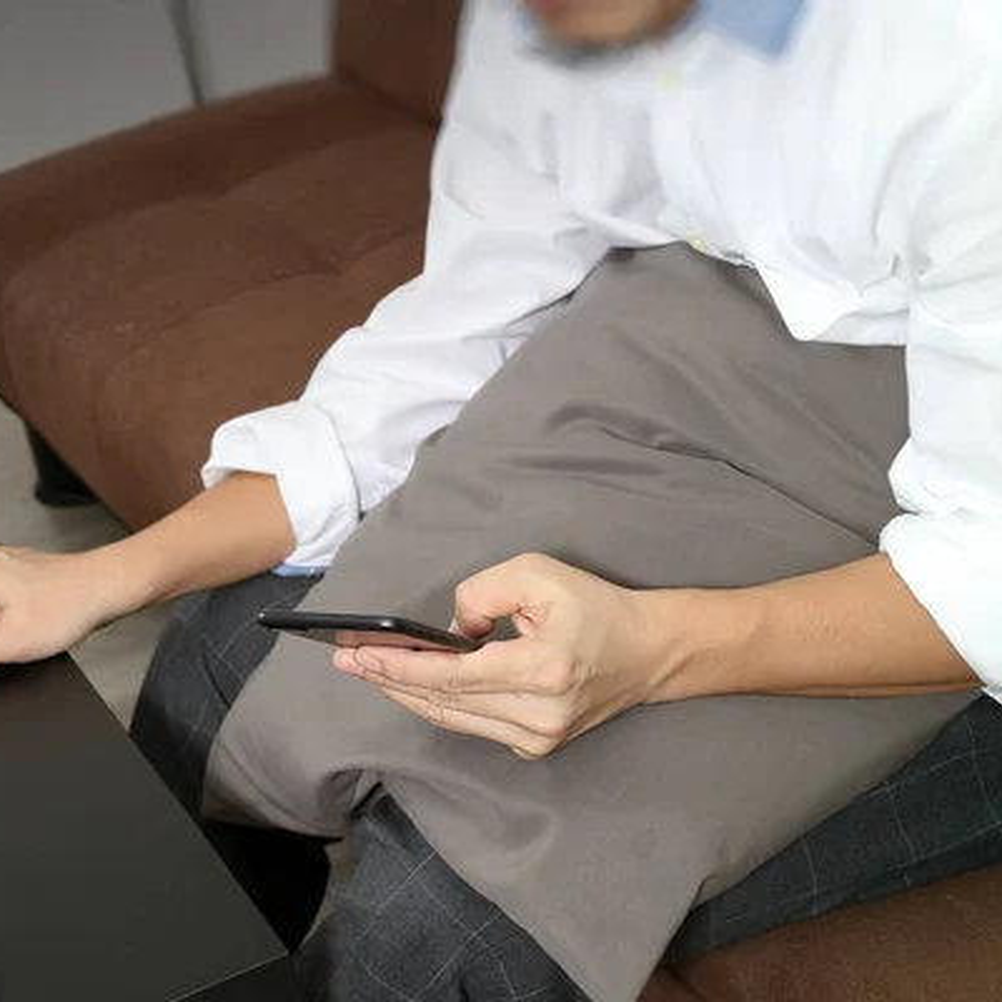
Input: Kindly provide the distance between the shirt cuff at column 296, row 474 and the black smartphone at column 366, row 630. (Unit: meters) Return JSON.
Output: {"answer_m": 0.32}
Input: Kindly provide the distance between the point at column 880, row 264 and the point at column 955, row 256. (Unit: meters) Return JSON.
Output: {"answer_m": 0.08}
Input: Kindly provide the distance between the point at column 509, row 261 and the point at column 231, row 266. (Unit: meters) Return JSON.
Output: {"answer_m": 0.53}
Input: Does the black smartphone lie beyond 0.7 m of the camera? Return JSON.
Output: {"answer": true}
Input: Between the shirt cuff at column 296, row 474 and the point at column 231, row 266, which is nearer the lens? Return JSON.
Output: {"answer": "shirt cuff at column 296, row 474"}
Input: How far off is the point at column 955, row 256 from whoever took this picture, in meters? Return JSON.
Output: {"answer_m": 1.15}
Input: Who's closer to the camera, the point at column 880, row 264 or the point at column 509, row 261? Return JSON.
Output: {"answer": "point at column 880, row 264"}
